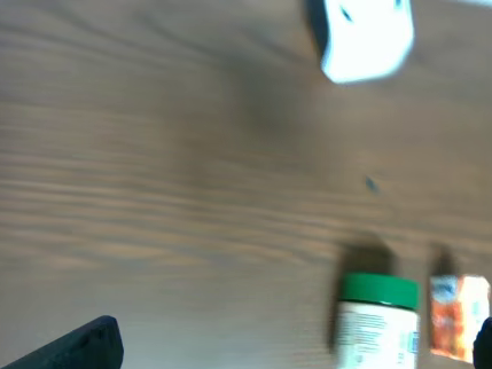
Question: I need the width of the green lid at 375,288. (Unit: cm)
Answer: 2.4 cm

Question: How long is the green lid at 375,288 in actual size, in cm?
Answer: 6.3 cm

